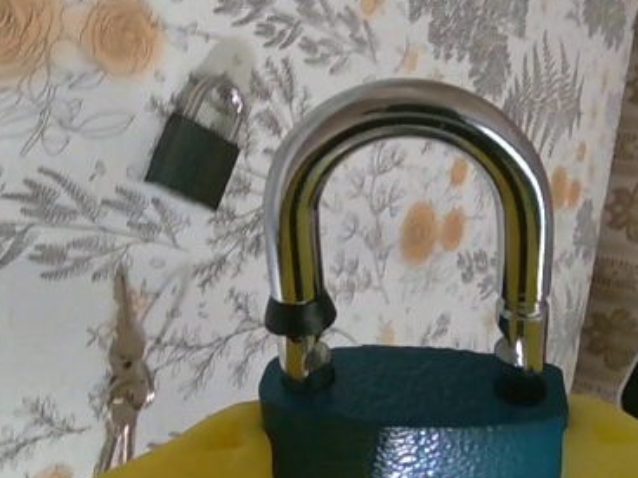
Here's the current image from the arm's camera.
depth of the blue padlock at pixel column 413, row 473 (inches) ... 3.0
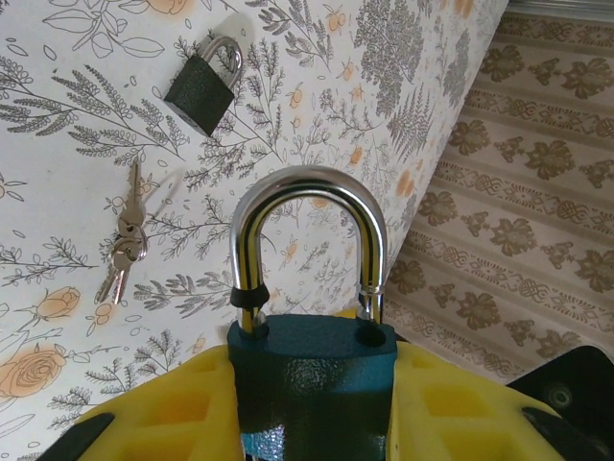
depth of the chrome shackle at pixel column 307, row 192 (inches) ... 2.8
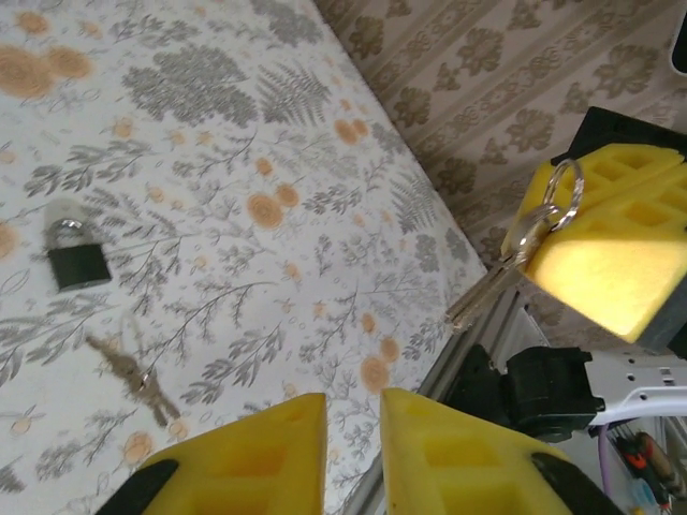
depth of the dark padlock at pixel column 78, row 262 (inches) ... 11.0
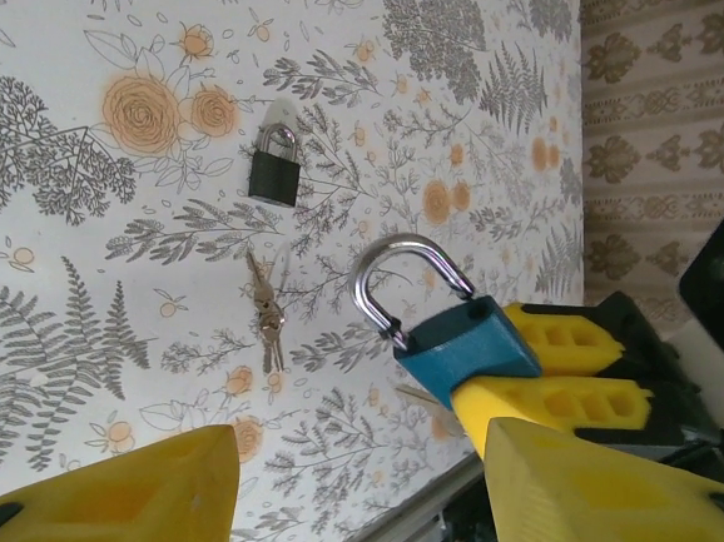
depth of the blue lock at pixel column 465, row 346 (inches) ... 5.9
